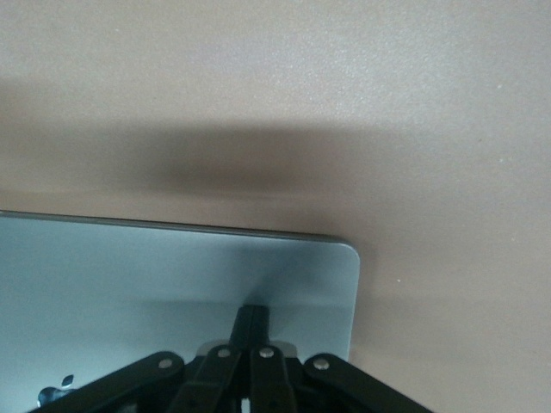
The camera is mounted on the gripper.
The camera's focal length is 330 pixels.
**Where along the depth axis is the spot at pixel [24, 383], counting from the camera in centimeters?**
18.5cm.

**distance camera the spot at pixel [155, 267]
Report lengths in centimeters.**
15.8cm.

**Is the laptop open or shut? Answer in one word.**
Shut

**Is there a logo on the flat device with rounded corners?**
Yes, an apple logo.

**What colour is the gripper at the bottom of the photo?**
The gripper is black.

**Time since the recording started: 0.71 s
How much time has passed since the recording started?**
0.71 s have passed since the recording started.

